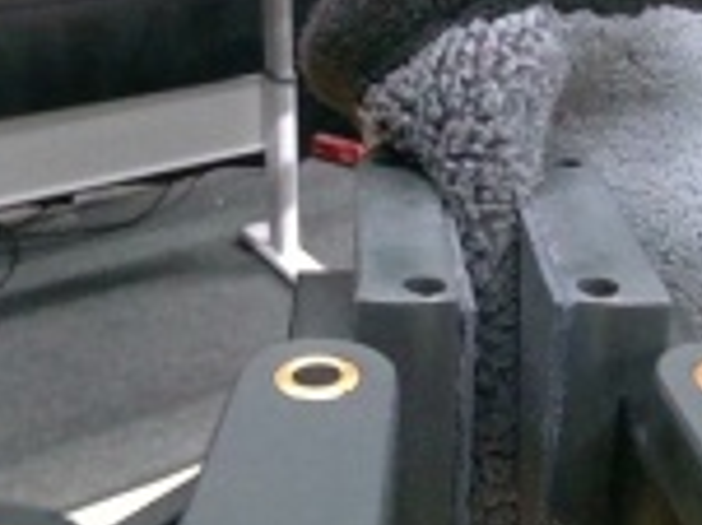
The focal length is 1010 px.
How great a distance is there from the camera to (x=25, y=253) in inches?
79.44

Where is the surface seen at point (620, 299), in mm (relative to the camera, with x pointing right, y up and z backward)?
(21, -3, -78)

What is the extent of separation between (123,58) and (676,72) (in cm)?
203.2

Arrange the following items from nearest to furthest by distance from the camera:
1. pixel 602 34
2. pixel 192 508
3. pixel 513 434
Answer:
pixel 192 508 → pixel 513 434 → pixel 602 34

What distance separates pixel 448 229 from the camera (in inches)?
3.54

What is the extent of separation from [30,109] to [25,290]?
37.3 centimetres

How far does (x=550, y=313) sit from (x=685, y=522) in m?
0.019

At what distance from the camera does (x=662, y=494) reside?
2.88 inches

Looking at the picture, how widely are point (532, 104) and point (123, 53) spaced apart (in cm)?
206.3

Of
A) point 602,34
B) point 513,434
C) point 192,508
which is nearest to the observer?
point 192,508

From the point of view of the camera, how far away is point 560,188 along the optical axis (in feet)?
0.324

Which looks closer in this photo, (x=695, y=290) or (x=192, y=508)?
(x=192, y=508)

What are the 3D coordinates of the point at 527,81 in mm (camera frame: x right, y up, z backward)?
(17, 18, -98)

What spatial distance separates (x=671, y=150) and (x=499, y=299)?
0.177 ft

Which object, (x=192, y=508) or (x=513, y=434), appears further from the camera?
(x=513, y=434)

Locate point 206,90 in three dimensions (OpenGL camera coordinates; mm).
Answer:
(-258, 311, -1802)

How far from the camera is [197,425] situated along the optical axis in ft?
5.161

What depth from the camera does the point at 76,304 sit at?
1.865m

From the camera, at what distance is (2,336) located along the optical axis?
5.829 feet

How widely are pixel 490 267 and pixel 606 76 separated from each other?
4.5 cm

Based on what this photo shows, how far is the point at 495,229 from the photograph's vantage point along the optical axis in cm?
9.4

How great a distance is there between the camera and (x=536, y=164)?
0.098 meters

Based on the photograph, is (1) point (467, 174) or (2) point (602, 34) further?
(2) point (602, 34)
